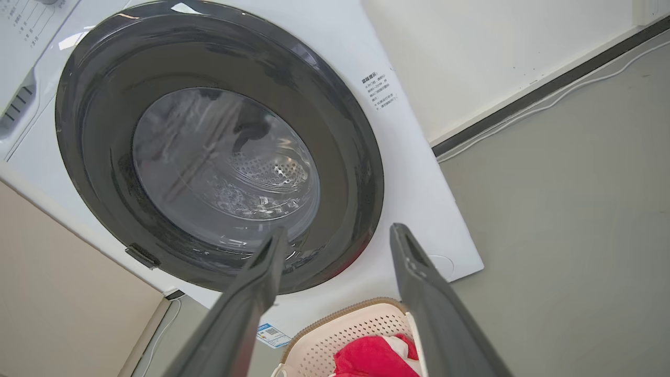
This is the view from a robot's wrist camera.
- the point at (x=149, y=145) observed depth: 43 cm
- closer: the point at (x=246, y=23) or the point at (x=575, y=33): The point at (x=246, y=23)
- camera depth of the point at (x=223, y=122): 43 cm
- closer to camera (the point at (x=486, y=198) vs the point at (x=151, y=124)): The point at (x=151, y=124)
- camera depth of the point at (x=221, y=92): 39 cm
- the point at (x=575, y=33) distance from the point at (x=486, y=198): 71 cm
